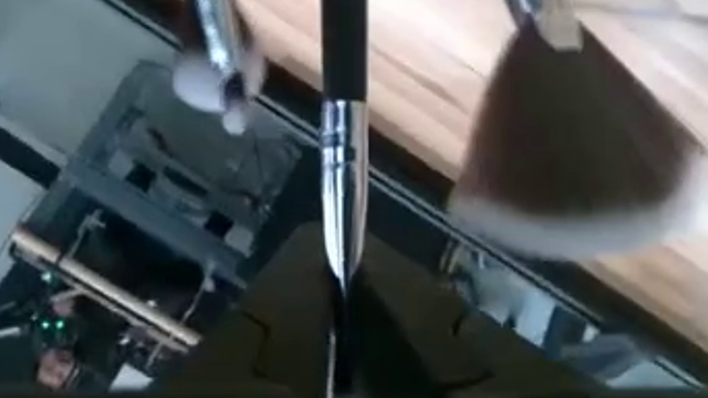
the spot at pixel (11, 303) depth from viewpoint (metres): 2.743
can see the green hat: No
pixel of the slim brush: (340, 11)
